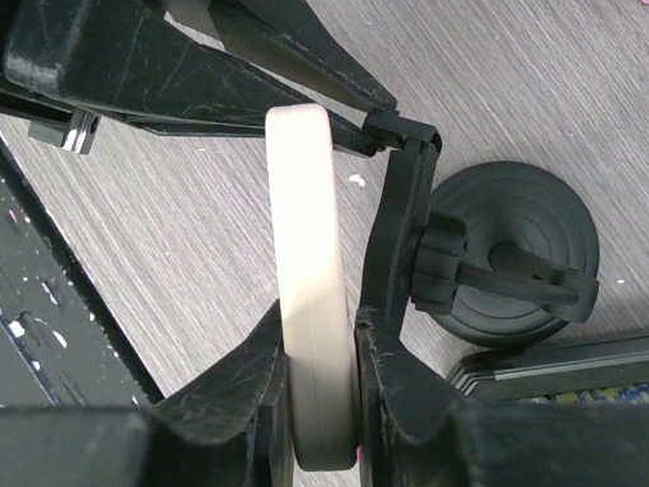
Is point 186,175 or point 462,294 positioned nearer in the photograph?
point 462,294

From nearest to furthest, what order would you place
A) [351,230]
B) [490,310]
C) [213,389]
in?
[213,389]
[490,310]
[351,230]

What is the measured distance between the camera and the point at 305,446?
0.100 metres

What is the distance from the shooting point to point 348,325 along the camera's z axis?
103 millimetres

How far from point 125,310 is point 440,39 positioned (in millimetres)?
273

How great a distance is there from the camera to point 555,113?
0.331m

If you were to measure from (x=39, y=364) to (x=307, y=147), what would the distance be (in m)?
0.369

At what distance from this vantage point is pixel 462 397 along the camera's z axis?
8.0 cm

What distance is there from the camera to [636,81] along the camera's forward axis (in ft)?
1.057

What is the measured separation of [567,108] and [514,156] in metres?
0.041

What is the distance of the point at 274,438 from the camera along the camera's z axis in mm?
80

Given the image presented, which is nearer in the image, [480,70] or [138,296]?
[480,70]

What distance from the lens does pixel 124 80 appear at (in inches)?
4.21

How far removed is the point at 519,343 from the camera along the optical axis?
0.331 meters

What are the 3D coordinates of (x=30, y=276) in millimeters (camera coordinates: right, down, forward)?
(-207, 24, 394)

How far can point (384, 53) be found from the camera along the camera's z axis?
13.62 inches

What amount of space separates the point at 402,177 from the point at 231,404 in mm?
109

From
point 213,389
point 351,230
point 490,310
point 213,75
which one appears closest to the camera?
point 213,389

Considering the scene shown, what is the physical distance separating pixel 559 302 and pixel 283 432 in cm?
12.3

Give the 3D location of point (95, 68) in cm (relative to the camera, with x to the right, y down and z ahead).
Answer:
(-4.0, -3.1, 9.8)

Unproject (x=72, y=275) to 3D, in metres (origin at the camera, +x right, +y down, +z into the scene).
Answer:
(-0.176, 0.023, 0.393)

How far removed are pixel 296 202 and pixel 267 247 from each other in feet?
0.870

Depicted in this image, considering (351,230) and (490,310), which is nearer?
(490,310)
